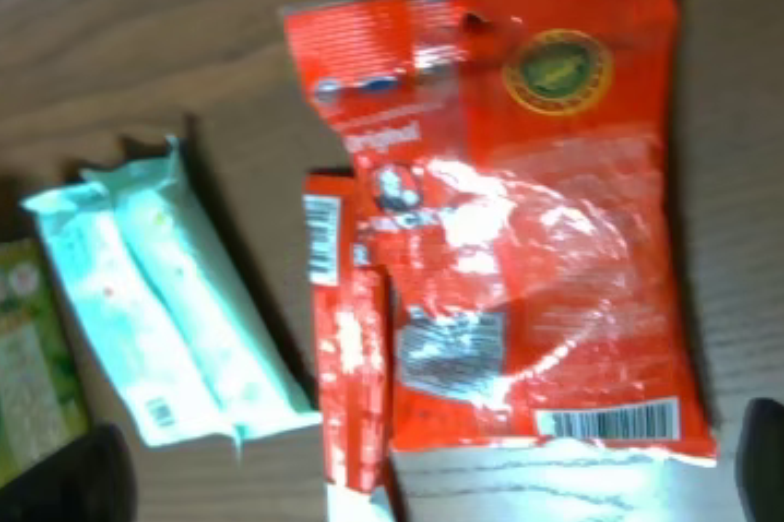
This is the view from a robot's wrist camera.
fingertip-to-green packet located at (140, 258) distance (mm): 206
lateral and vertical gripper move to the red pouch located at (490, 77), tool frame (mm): 20 right, 22 up
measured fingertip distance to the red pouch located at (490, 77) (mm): 135
